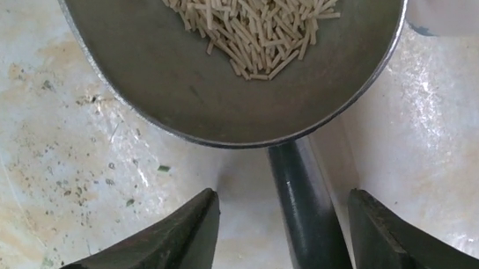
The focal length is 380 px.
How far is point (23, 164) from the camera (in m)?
0.152
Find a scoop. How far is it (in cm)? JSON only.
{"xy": [178, 83], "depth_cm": 10.8}
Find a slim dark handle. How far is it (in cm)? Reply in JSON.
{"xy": [322, 267], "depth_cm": 12.5}
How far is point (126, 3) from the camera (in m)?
0.109
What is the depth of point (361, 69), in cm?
9.8
